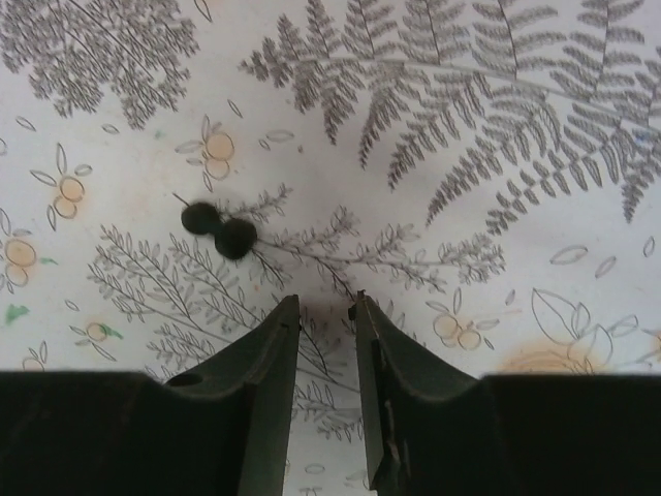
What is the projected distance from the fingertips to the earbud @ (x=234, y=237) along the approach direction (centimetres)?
Roughly 1.9 centimetres.
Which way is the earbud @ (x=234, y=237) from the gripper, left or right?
Left.
